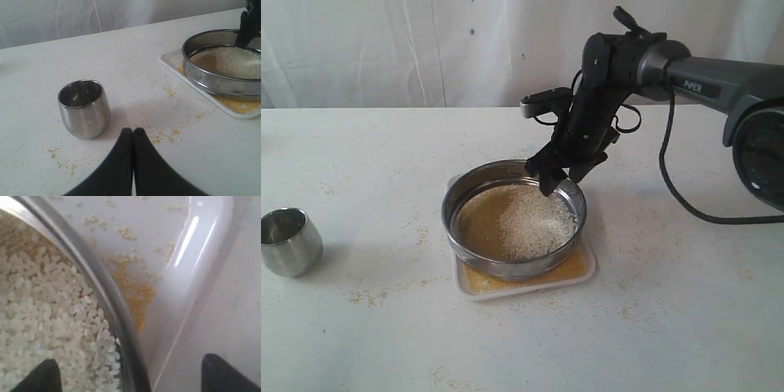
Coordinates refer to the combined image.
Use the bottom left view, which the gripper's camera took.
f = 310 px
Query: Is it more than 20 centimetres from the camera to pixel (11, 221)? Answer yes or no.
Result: No.
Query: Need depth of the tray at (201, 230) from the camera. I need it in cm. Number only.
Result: 14.6
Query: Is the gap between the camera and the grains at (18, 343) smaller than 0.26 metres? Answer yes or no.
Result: Yes.
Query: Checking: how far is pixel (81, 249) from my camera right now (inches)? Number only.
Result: 5.7
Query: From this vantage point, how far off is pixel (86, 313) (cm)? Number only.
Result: 14.2
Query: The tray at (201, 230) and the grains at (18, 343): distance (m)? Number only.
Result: 0.101
